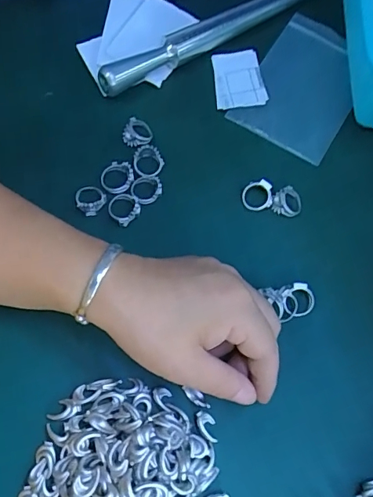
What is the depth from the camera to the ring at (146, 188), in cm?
31.7
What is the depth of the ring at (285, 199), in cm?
31.5
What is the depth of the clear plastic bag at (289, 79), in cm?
34.9
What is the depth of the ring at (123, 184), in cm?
31.7
